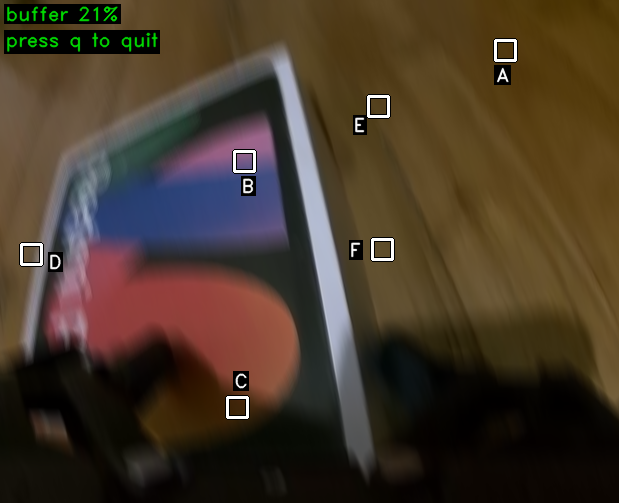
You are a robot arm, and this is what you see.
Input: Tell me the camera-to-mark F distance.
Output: Roughly 19.8 cm from the viewpoint.
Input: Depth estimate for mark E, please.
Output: 24.3 cm or so.
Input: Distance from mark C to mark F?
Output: roughly 10.5 cm
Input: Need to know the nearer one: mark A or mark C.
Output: Mark C.
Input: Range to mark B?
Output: Maybe 17.3 cm.
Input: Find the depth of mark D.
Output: 30.1 cm, roughly.
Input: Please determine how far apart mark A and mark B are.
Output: Approximately 18.7 cm.
